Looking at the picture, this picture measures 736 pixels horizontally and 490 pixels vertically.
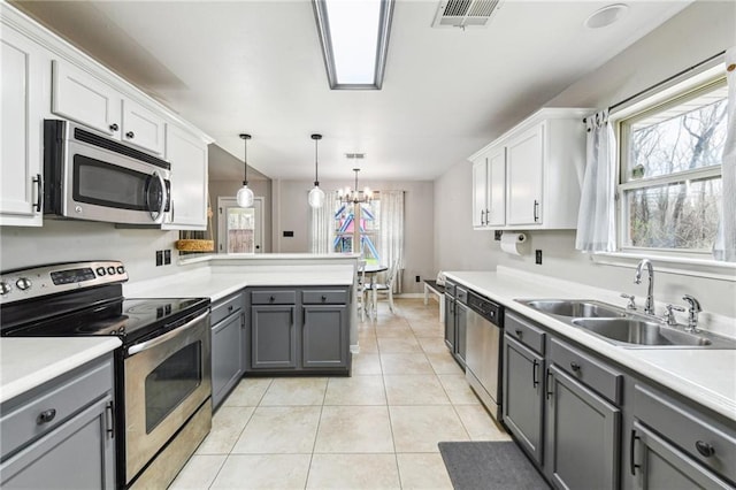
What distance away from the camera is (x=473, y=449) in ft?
6.56

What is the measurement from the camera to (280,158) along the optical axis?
15.8 ft

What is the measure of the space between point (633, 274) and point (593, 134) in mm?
921

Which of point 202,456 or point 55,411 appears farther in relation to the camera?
point 202,456

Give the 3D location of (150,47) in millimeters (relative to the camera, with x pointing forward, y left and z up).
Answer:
(1962, 1329, 1203)

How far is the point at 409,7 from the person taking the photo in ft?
5.25

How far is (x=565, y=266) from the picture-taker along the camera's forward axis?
2.43 meters

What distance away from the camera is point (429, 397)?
104 inches

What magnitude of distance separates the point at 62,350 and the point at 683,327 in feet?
8.37

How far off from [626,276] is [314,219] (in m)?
5.45

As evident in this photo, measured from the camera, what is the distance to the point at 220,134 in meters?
3.63

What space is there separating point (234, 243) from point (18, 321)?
5419 mm

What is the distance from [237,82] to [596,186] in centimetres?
260

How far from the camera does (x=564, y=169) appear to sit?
2.21 m

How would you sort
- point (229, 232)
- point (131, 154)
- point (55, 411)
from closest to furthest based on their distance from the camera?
point (55, 411)
point (131, 154)
point (229, 232)

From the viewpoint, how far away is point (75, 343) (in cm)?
123

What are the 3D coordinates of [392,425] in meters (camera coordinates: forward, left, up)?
(2.25, -0.17, -1.26)

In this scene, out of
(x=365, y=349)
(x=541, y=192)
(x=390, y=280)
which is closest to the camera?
(x=541, y=192)

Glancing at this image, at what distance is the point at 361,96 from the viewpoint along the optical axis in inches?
103

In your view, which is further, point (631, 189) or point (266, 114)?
point (266, 114)

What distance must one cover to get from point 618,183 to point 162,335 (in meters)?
2.77

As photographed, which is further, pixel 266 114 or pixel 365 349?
pixel 365 349

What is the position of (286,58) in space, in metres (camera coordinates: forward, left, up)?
(2.08, 0.52, 1.21)
